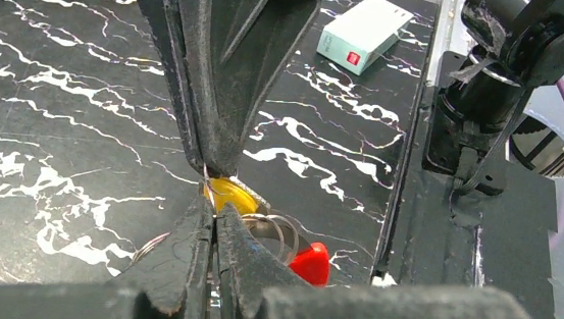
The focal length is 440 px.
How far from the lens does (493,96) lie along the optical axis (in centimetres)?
41.9

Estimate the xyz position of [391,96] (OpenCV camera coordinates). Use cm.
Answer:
(10.9, -6.5, 46.9)

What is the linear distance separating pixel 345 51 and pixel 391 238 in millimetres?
215

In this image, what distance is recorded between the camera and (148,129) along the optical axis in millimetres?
361

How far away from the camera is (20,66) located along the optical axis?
14.73 inches

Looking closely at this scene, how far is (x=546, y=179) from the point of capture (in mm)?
431

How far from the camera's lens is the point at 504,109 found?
427 mm

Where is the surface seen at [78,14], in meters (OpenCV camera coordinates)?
(-0.218, -0.155, 0.445)

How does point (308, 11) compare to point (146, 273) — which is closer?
point (146, 273)

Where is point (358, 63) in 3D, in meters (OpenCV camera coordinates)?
(0.077, -0.099, 0.471)

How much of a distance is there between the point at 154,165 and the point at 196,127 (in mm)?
210

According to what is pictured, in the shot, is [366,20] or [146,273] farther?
[366,20]

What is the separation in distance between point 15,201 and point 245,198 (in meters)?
0.218

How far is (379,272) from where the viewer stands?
0.328 meters

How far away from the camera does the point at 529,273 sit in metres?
0.355

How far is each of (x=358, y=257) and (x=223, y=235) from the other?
240 millimetres

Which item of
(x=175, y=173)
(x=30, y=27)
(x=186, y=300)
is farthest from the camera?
(x=30, y=27)

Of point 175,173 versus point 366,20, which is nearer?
point 175,173

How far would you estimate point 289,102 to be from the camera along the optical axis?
42.5 cm

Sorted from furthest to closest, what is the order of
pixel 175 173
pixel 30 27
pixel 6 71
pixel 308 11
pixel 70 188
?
pixel 30 27, pixel 6 71, pixel 175 173, pixel 70 188, pixel 308 11

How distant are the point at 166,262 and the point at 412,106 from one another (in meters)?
0.416

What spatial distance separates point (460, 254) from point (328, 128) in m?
0.148

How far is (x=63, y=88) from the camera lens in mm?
369
